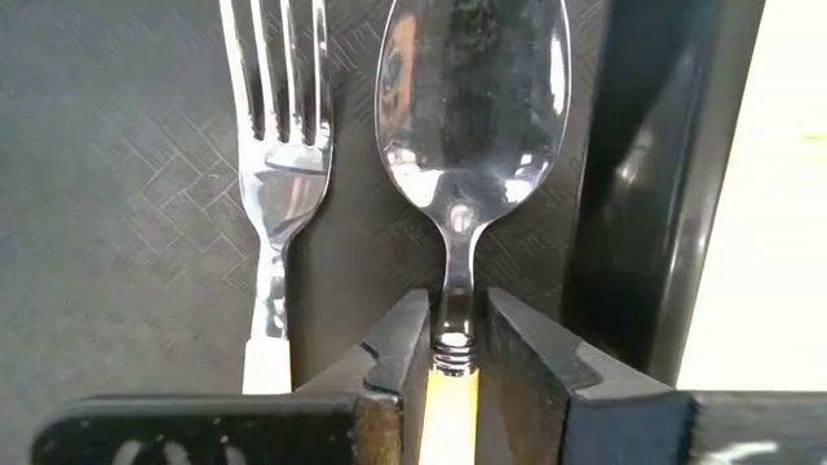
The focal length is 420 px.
- To look directly at the fork at (278,144), should a person facing the camera head-on turn right or left?
- right
- Put a dot at the midpoint of the spoon at (472,118) and the fork at (278,144): is the spoon at (472,118) to the dot's left or right?
- right
